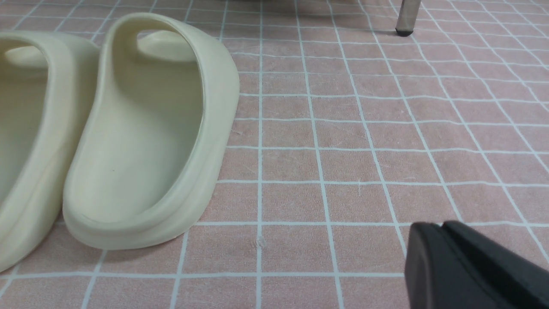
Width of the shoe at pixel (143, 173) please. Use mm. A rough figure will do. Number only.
98
